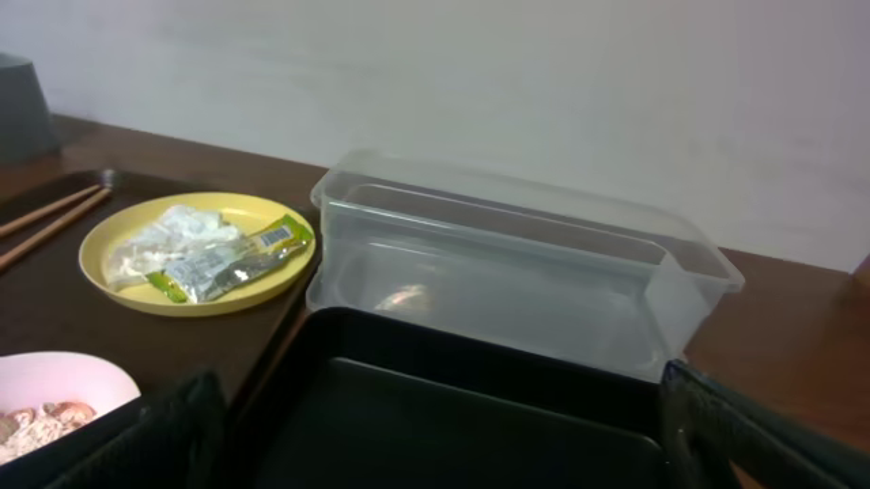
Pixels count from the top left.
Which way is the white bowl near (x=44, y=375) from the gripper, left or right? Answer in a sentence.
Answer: To center on the white bowl, the arm must translate left.
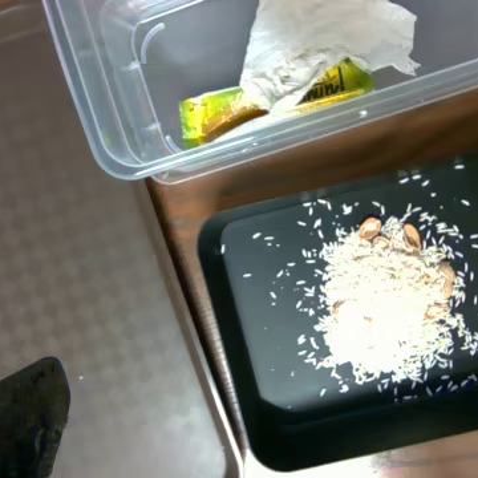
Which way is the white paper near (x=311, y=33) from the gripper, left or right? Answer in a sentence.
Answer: To center on the white paper near (x=311, y=33), the arm must translate right.
